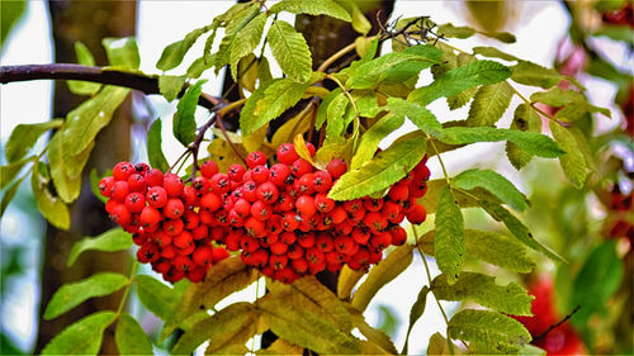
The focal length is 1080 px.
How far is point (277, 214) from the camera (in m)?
0.459
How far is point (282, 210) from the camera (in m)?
0.457
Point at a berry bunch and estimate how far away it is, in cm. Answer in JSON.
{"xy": [261, 217], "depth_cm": 45.2}
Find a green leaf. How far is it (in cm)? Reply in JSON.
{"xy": [504, 134], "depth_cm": 42.8}
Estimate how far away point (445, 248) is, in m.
0.432
